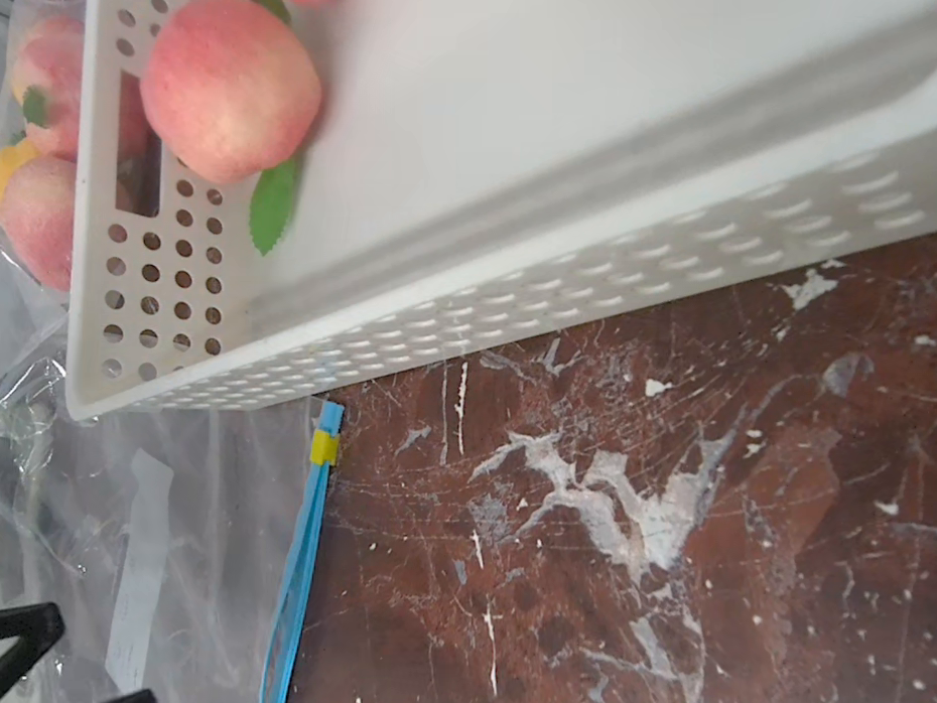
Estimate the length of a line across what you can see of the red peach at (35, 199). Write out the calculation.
Real size: about 6.8 cm
Opposite edges: (33, 276), (37, 158)
Apparent size = sqrt((37 - 33)^2 + (276 - 158)^2) = 118 px
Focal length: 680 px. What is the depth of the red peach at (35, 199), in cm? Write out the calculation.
Depth = focal length * real size / apparent size = 680 * 6.8 / 118 = 39.2 cm
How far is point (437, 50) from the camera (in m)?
0.280
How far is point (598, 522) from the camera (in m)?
0.214
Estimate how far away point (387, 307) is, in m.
0.164
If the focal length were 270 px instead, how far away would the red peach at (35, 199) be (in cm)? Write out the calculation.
Depth = focal length * real size / apparent size = 270 * 6.8 / 118 = 15.6 cm
